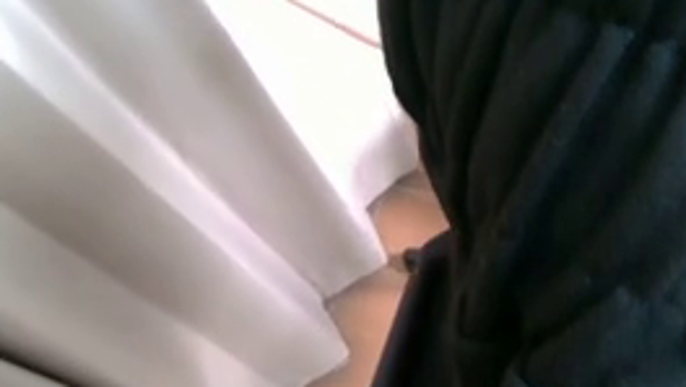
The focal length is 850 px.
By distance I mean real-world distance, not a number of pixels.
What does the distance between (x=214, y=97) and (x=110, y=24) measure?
0.572 feet

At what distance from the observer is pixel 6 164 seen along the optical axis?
0.785 meters

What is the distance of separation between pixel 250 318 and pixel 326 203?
0.205 m

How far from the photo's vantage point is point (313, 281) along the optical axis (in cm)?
137.8

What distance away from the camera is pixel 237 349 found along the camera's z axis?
47.60 inches

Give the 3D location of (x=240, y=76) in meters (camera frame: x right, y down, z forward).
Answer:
(-0.113, -0.131, 1.008)

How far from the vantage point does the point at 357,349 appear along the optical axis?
4.678ft

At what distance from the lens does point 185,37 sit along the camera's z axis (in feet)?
3.030

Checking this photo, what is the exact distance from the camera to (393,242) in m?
1.479

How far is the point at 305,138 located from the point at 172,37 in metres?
0.298

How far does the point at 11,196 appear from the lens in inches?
31.55

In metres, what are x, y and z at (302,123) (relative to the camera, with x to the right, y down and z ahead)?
(-0.050, -0.091, 1.163)

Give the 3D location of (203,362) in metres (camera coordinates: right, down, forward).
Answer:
(-0.181, 0.224, 1.125)

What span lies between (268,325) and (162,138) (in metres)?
0.370

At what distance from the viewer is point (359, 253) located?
1.408 metres

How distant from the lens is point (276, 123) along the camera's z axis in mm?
1092

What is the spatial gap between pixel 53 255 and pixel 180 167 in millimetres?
198

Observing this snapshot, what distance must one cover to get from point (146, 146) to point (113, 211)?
78mm
